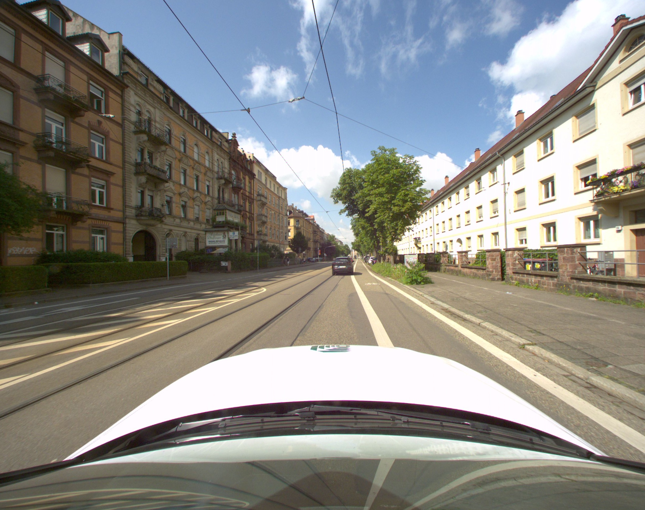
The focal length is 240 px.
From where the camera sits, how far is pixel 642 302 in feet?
19.0

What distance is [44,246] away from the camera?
15.0 m

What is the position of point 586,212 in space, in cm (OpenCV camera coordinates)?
(1456, -226, 1352)

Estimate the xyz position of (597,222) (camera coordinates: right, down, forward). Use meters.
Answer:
(14.56, -1.68, 12.97)

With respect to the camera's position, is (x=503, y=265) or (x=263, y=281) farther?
(x=263, y=281)

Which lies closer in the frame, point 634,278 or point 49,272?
point 634,278

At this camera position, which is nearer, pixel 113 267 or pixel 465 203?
pixel 113 267

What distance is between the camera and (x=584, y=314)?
548 centimetres

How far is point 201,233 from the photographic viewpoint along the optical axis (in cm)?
3005

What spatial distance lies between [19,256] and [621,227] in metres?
32.1

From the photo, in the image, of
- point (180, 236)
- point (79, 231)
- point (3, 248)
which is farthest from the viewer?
point (180, 236)

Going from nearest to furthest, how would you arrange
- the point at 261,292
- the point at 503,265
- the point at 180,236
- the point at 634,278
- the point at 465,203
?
the point at 634,278 → the point at 261,292 → the point at 503,265 → the point at 180,236 → the point at 465,203

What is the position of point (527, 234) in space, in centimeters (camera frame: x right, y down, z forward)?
(1527, -142, 1838)

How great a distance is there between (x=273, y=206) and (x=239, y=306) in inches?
1972

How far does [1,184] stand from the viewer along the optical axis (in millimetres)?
9039

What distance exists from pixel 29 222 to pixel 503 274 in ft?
72.1

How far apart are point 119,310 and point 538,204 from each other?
79.0 feet

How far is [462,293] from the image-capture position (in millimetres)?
9130

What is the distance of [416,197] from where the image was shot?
17.5m

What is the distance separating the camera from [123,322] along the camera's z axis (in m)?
5.93

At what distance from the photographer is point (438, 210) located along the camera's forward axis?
38739mm

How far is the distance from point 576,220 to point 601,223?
59.2 inches

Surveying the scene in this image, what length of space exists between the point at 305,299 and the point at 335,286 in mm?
3854
